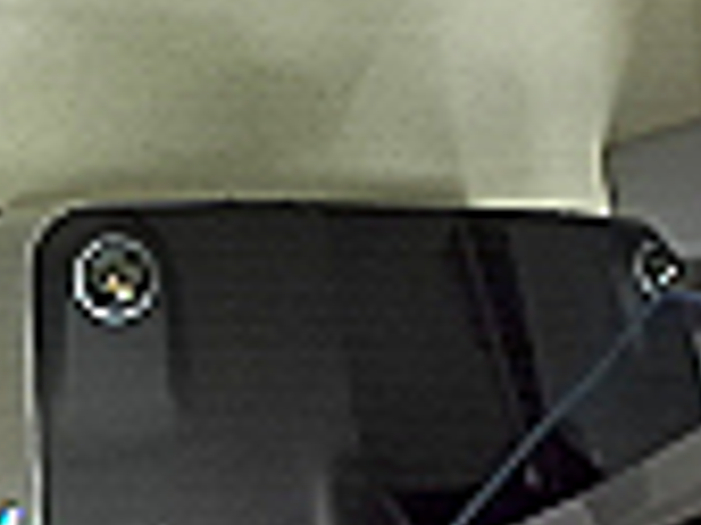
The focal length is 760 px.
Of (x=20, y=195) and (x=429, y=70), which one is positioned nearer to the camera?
(x=20, y=195)

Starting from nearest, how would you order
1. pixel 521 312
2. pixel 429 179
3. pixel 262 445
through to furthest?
pixel 262 445 → pixel 521 312 → pixel 429 179

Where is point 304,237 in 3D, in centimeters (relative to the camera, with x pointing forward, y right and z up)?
(56.2, -3.5, 1.9)

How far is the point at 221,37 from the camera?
2.854 feet

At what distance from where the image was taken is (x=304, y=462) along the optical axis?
51.8cm

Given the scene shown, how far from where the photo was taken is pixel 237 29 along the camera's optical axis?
88.5cm

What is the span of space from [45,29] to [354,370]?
0.485 m

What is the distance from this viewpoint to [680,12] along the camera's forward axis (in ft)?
4.611

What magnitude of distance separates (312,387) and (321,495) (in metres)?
0.073

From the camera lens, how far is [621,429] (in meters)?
0.700

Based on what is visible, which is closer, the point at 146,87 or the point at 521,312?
the point at 521,312

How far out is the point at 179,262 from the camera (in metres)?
0.506

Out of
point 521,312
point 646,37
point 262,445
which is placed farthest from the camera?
point 646,37

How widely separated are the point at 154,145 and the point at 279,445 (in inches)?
16.54

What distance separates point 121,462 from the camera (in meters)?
0.459

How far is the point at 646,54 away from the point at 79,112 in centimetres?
98.6

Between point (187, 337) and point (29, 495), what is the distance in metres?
0.136

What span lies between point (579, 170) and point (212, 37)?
62.5 centimetres

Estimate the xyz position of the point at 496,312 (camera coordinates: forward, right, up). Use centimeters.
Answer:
(68.9, 12.7, -4.4)

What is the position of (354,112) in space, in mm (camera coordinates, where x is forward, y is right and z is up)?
(969, 4, 192)

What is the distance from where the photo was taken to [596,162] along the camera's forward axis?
1231 millimetres

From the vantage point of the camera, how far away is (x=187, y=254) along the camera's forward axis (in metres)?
0.510

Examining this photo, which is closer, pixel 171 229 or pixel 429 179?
pixel 171 229
